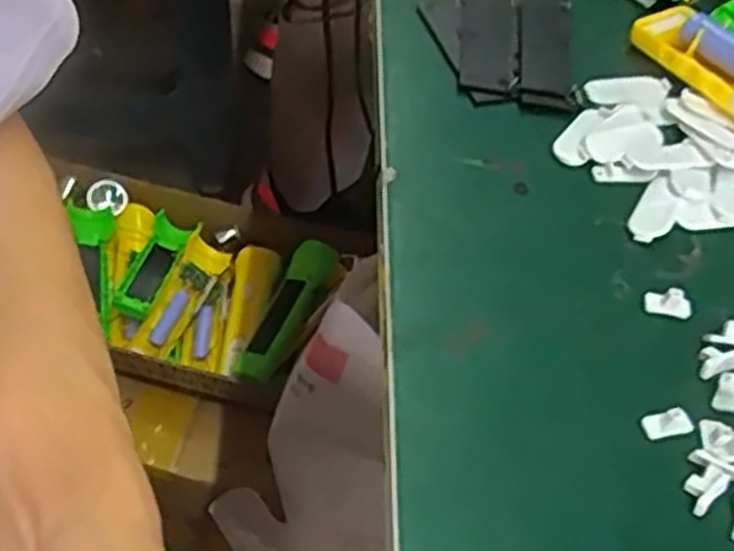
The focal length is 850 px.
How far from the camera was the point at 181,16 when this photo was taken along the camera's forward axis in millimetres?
1349

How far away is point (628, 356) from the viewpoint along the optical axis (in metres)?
0.400

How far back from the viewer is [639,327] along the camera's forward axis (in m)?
0.414

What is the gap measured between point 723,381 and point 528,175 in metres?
0.143

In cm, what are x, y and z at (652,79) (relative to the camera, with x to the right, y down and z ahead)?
(15.8, -10.9, 53.2)

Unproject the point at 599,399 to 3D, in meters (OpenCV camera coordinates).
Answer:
(0.097, 0.055, 0.381)

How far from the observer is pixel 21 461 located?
0.792 feet

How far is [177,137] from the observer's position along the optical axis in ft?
4.781

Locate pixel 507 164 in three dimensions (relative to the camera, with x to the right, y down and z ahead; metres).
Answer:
(0.069, -0.056, 0.466)

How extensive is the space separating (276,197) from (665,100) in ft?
3.149

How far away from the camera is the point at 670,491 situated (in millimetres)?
359

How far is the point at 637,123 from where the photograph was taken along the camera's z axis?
50.1 cm

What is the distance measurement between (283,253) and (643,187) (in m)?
0.540

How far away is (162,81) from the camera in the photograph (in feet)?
4.649

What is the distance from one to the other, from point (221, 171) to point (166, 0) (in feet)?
0.925

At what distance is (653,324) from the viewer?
0.416 m
